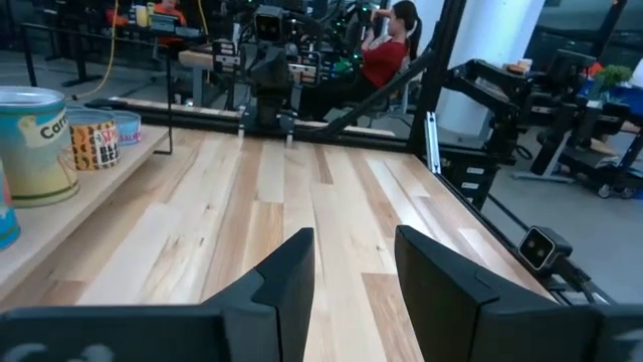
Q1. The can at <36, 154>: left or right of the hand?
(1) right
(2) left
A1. 2

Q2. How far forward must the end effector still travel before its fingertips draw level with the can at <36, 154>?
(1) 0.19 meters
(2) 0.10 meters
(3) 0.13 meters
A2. 1

